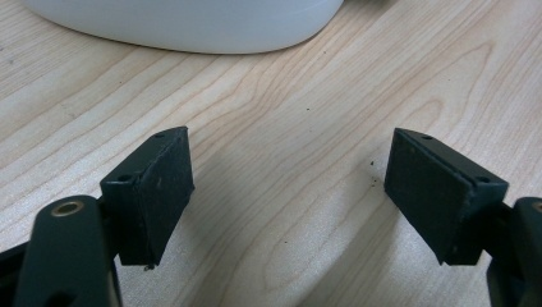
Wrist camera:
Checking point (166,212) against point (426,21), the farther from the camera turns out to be point (426,21).
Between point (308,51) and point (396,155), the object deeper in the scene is point (308,51).
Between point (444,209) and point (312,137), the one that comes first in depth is point (444,209).
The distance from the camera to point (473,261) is 2.7 inches.
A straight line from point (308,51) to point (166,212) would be 3.8 inches long.
